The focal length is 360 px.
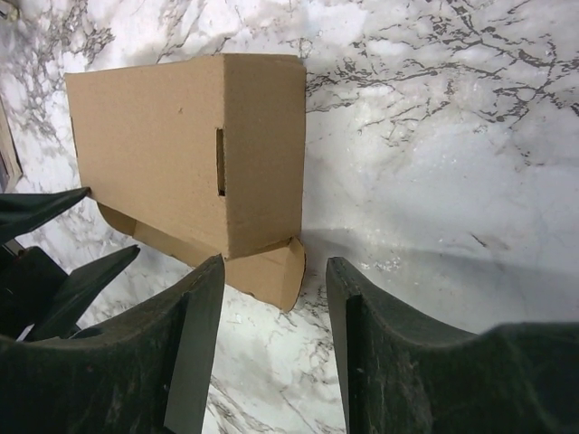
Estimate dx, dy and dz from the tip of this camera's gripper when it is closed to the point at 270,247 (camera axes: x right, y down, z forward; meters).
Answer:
(-0.004, -0.003, 0.040)

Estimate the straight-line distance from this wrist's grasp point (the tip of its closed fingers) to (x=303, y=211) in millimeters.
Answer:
59

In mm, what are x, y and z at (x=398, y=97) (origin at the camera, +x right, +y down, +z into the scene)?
(46, -53, 154)

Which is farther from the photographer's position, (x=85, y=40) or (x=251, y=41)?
(x=85, y=40)

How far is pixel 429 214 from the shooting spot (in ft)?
0.510

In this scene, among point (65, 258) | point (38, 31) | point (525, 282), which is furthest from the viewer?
point (65, 258)

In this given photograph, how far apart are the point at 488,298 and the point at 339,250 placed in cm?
7.3

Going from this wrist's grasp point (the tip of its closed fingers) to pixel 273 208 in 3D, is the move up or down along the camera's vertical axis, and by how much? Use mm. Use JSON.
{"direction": "up", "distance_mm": 23}

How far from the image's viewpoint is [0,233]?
23.4 centimetres

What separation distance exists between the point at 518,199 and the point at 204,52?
0.652 ft

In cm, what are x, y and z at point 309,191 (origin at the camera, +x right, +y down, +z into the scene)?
(1.0, -1.5, 19.6)

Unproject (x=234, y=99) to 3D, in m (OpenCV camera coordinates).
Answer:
(-0.024, -0.051, 0.152)

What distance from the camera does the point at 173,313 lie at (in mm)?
87

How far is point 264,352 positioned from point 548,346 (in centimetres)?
23.8

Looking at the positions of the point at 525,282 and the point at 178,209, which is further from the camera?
the point at 178,209

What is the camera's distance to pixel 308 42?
178 mm

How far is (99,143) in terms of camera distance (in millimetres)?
237

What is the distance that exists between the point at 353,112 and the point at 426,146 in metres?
0.039

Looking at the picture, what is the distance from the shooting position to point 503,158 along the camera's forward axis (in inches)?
5.22

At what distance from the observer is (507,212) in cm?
13.5

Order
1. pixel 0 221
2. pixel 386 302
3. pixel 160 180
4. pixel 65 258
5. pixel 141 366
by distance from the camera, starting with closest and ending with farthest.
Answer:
1. pixel 141 366
2. pixel 386 302
3. pixel 160 180
4. pixel 0 221
5. pixel 65 258

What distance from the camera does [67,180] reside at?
1.470 ft

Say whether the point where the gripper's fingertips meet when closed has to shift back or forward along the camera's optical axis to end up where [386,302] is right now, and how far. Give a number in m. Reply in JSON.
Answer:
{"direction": "back", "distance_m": 0.056}

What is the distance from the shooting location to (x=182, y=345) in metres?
0.088

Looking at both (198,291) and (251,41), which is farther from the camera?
(251,41)

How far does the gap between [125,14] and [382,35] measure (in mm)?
232
